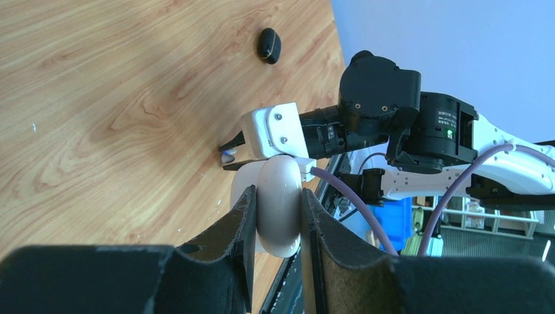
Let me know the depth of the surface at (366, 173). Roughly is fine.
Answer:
0.70 m
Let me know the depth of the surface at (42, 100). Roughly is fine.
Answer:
0.22 m
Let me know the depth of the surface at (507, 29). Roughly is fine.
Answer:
0.63 m
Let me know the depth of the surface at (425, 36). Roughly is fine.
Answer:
0.71 m
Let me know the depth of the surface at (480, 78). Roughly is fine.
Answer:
0.73 m
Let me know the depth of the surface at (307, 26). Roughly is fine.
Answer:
0.60 m
